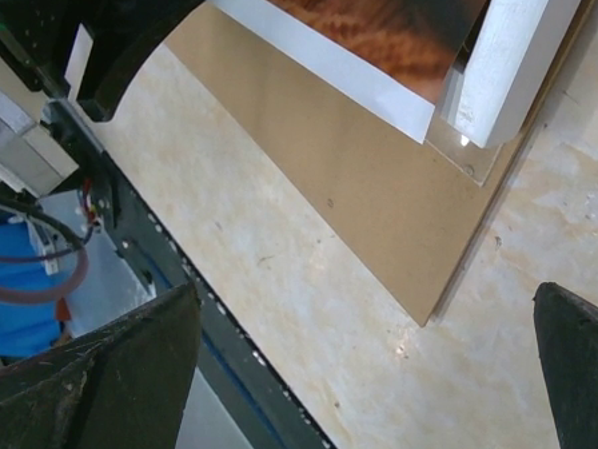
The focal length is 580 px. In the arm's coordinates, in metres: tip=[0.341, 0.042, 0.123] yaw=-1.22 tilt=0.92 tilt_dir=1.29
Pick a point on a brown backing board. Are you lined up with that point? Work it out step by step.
Brown backing board: at (399, 202)
Going straight down, the gripper lands at: (579, 198)
Gap right in the image ≈ -0.095 m
Gap up in the image ≈ -0.028 m
Image right, in the arm's axes = (cos(yaw), sin(yaw)) = (cos(-1.22), sin(-1.22)) = (0.344, -0.939)
Image up, in the arm's axes = (-sin(yaw), cos(yaw)) = (0.939, 0.344)
Move = gap right × image right + gap up × image up = -0.095 × (0.344, -0.939) + (-0.028) × (0.939, 0.344) = (-0.059, 0.080) m
Target = tip + move = (0.341, 0.042) + (-0.059, 0.080) = (0.282, 0.122) m
Length of the move = √((-0.059)² + 0.080²) = 0.099 m
Lined up (within 0.02 m)? 0.099 ≥ 0.02, so no
